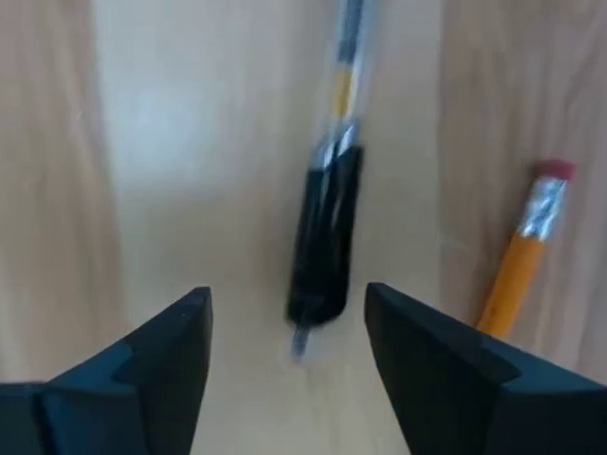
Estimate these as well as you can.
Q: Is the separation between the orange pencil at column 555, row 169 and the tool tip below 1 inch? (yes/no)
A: No
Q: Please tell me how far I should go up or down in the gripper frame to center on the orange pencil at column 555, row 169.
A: 3.4 cm up
